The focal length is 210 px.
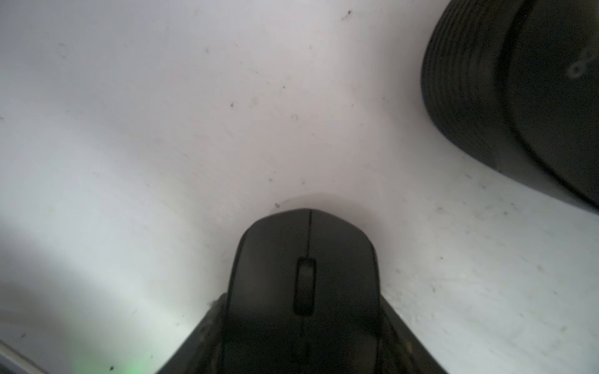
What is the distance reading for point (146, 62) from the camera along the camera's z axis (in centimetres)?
8.6

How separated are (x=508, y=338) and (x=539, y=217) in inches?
1.91

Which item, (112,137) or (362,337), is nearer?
(362,337)

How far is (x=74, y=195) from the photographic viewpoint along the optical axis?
9.6 centimetres

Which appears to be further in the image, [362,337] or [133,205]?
[133,205]

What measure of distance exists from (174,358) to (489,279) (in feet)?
0.380

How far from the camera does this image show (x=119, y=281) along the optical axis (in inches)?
3.90

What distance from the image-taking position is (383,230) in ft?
0.281

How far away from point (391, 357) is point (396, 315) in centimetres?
1.2

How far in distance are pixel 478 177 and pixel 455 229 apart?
21 millimetres

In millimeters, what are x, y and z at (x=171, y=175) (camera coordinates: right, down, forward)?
(-55, -3, 91)

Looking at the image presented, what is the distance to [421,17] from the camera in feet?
0.245

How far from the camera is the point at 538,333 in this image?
8.5 centimetres

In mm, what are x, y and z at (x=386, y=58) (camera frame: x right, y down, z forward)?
(33, -43, 78)

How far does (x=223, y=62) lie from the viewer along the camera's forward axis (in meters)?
0.083

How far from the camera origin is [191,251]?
94 mm

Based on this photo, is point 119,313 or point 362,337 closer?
point 362,337

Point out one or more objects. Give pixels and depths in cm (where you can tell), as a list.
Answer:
- black mouse [305,246]
- white worktop [162,113]: 8.8 cm
